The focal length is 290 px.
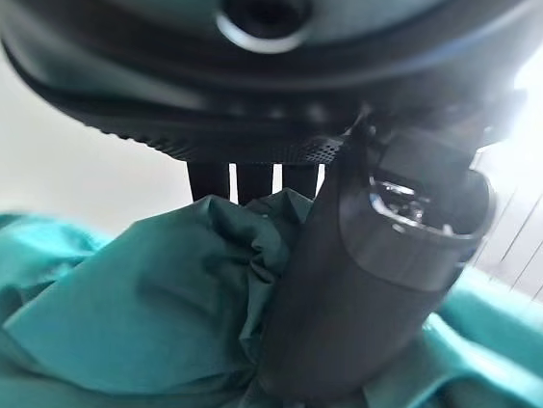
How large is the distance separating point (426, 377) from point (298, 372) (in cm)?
3.1

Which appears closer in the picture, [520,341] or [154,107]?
[154,107]

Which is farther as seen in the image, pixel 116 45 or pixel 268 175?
pixel 268 175

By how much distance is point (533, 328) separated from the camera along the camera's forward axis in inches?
3.42

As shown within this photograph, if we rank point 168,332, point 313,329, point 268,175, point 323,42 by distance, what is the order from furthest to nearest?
point 268,175
point 168,332
point 313,329
point 323,42

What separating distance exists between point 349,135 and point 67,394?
0.126m

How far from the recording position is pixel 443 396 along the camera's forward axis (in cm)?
7.1

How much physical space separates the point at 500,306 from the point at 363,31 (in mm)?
98

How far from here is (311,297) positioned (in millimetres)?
68

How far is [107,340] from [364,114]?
4.10 inches

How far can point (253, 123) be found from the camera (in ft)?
0.204

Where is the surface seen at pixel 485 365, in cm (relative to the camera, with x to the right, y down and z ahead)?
(5.5, 4.1, 7.1)

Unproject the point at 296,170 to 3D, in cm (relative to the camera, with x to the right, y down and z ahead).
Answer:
(0.9, -1.3, 11.0)

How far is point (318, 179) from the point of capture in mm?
118

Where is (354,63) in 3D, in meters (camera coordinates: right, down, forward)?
(0.014, -0.023, 0.050)

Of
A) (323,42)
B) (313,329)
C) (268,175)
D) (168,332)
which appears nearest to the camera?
(323,42)

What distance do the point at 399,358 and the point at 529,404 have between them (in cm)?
2.9

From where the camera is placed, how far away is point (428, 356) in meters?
0.070

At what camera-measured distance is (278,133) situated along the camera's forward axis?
66 mm

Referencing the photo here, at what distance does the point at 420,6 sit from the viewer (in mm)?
42

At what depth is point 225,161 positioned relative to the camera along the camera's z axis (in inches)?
3.41

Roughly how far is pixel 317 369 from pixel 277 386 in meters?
0.014

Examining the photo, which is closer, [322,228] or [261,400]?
[322,228]
